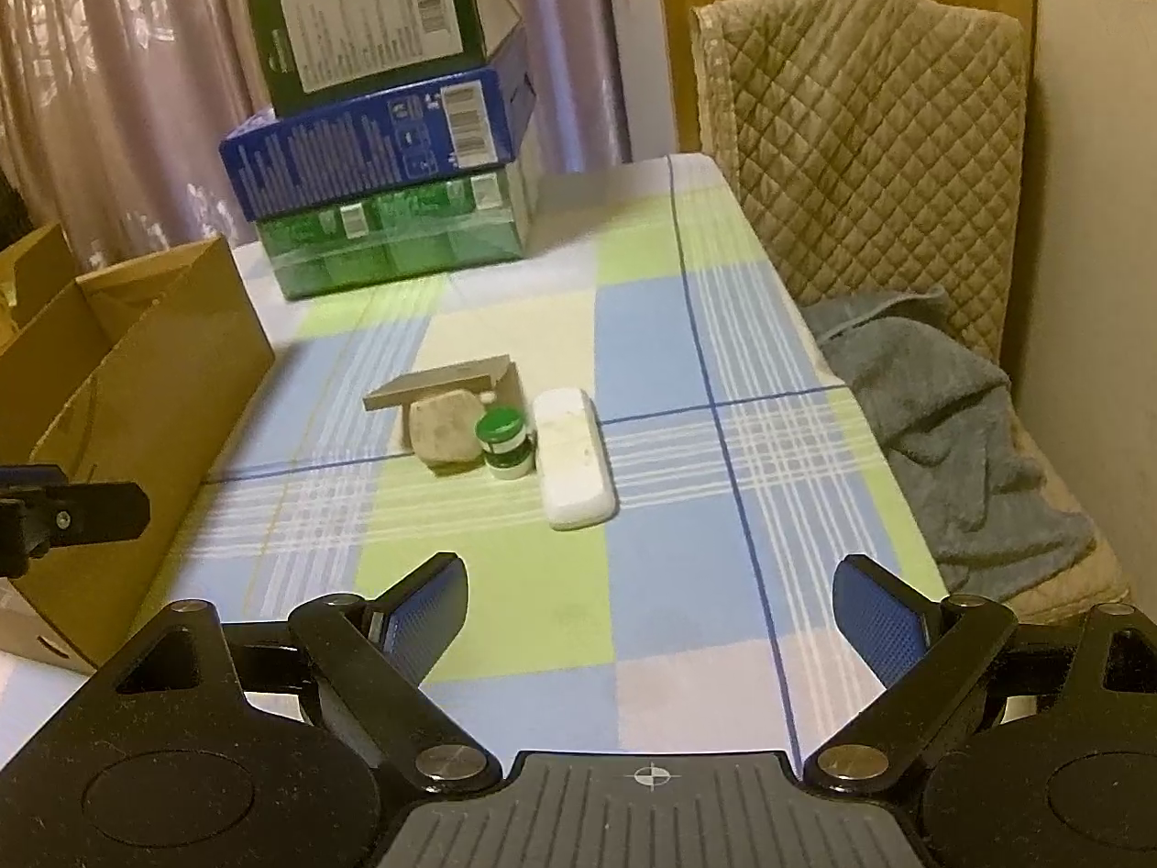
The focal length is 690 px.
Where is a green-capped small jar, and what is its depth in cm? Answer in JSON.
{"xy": [502, 433], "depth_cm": 39.5}
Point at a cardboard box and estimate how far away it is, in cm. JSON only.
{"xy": [425, 7], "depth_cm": 46.8}
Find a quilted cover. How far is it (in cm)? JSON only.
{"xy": [859, 118], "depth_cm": 71.4}
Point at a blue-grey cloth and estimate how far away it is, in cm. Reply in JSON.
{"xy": [935, 405], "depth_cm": 71.1}
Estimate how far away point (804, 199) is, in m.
0.75
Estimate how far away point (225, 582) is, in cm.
36.1
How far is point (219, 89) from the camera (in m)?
1.31
